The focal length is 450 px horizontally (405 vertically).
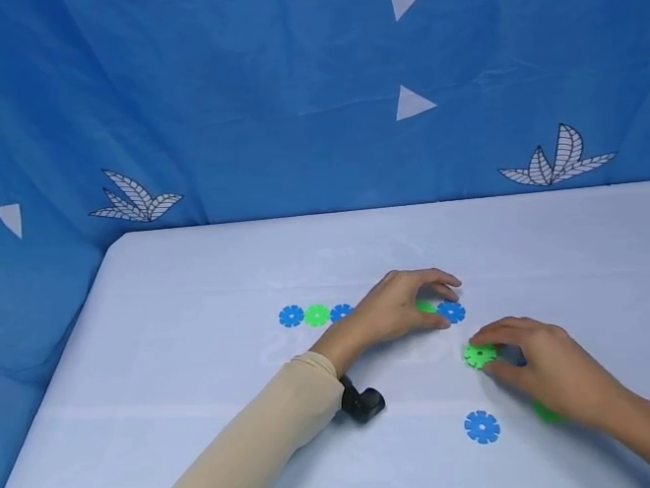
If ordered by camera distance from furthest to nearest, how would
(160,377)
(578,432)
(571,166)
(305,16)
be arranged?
(571,166)
(160,377)
(578,432)
(305,16)

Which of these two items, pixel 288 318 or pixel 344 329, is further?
pixel 288 318

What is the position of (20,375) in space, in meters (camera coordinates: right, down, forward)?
(-0.353, 0.168, 0.536)

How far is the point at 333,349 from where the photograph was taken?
46.4cm

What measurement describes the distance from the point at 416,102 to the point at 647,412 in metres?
0.392

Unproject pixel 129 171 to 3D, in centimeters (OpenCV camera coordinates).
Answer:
(-27.7, -11.3, 62.5)

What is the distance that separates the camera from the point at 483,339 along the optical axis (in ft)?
1.643

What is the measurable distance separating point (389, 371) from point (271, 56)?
1.321 feet

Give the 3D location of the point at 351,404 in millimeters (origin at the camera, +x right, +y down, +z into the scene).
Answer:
(26, 173, 467)

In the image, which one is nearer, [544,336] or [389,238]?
[544,336]

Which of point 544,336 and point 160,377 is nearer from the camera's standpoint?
point 544,336

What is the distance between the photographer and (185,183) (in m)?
0.643

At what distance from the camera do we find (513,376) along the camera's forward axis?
0.456m

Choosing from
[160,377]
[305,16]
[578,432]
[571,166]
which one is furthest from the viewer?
[571,166]

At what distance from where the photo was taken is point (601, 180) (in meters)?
0.652

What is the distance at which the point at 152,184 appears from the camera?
25.47 inches

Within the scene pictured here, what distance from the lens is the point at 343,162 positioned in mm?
608

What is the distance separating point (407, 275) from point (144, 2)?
0.403 meters

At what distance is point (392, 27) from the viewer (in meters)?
0.441

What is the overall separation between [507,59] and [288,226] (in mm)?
391

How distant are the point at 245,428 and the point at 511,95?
48.4 cm

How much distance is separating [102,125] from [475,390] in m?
0.557

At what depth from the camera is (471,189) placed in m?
0.668
